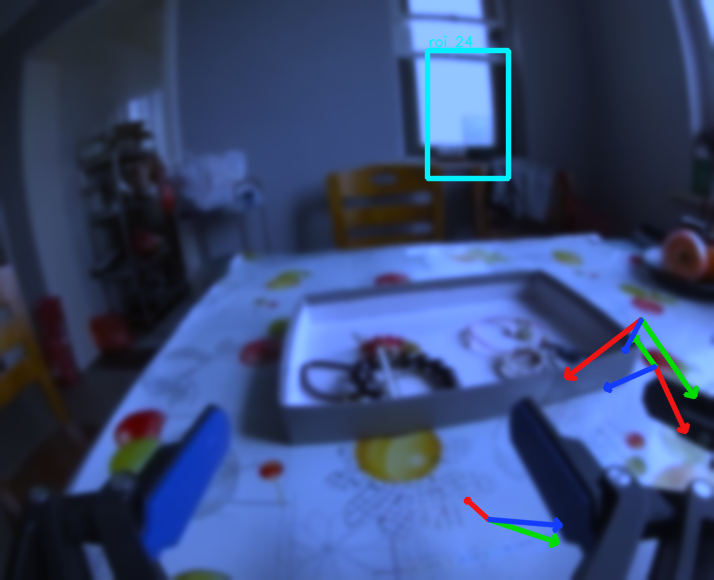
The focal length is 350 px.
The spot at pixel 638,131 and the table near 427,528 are 1.46 m apart.
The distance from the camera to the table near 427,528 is 0.15 m.
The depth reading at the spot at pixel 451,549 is 0.14 m.
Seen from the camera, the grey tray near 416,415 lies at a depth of 0.21 m.
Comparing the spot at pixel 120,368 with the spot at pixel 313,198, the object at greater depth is the spot at pixel 120,368.
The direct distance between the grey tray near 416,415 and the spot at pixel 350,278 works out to 0.33 m.
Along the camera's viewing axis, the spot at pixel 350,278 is 0.52 m out.
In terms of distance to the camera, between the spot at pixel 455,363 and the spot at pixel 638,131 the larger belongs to the spot at pixel 638,131.
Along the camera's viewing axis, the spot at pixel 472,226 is 1.33 m out.
